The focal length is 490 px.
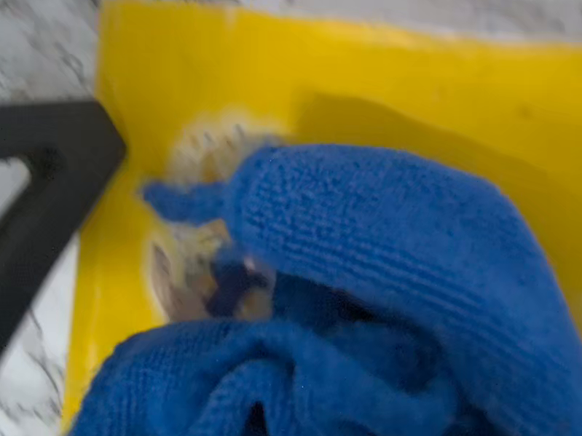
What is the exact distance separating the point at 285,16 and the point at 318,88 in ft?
0.057

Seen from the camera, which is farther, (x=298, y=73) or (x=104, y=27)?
(x=104, y=27)

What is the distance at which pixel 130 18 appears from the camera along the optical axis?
122 millimetres

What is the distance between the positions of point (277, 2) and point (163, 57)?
3.2cm

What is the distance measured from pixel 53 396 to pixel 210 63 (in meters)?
0.104

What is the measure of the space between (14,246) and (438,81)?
0.282ft

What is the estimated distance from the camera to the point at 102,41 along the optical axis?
12.7cm

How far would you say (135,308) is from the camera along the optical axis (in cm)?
13.3

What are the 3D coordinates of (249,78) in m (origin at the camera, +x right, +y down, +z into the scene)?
(-0.009, -0.030, 0.110)

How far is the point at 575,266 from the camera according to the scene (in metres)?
0.081

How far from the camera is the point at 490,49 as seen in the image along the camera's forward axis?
0.089 metres

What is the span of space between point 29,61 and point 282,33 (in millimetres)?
78

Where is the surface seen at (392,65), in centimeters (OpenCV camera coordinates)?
(2.1, -2.9, 9.5)

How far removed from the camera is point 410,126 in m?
0.090

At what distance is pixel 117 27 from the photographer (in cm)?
12.4

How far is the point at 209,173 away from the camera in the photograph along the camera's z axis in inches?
4.62

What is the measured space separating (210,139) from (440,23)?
0.185ft

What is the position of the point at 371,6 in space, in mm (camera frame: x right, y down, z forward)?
(17, -41, 97)

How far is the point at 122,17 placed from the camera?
0.404 ft

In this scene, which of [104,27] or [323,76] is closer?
[323,76]
